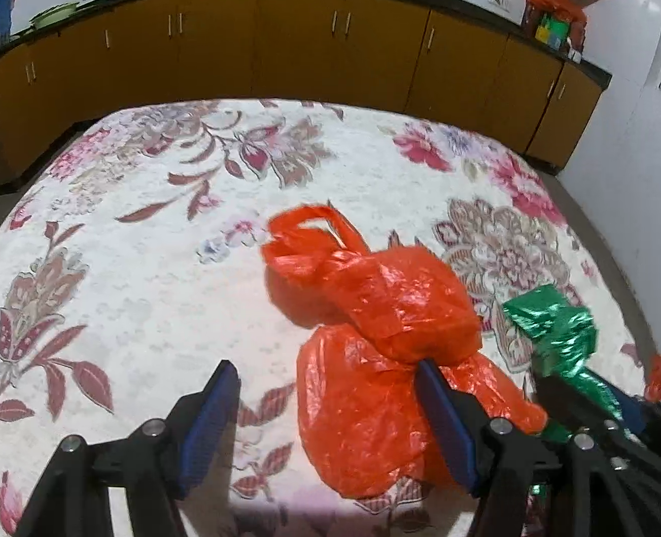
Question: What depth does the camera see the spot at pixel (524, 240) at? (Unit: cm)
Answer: 21.6 cm

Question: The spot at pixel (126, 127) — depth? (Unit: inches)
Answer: 10.2 in

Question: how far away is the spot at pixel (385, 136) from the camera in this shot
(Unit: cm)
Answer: 28.5 cm

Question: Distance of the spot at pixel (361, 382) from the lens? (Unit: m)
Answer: 0.110 m

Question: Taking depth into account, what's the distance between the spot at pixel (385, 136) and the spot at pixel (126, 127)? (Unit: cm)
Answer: 27.6 cm

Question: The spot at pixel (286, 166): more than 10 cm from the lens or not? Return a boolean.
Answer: true

